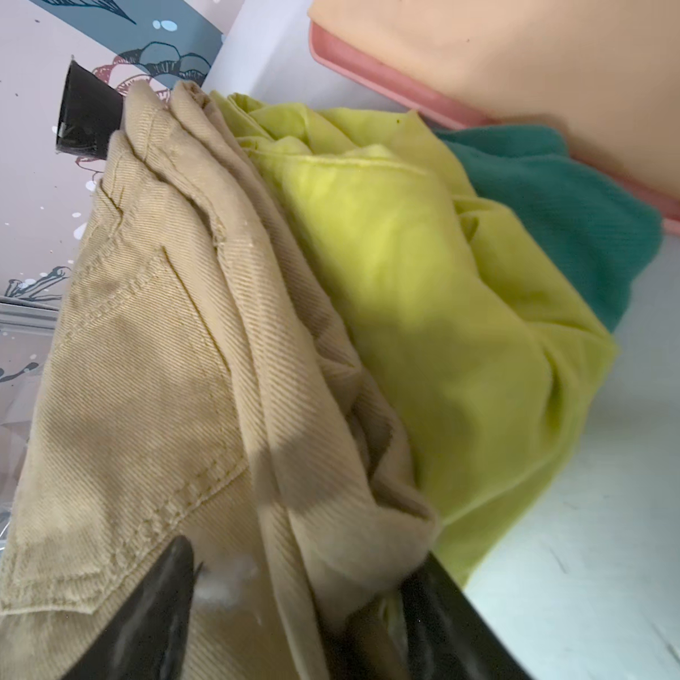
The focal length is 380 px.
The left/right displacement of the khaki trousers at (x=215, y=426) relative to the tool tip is 0.028m to the left.
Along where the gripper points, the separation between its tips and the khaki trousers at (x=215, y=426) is 0.046m.
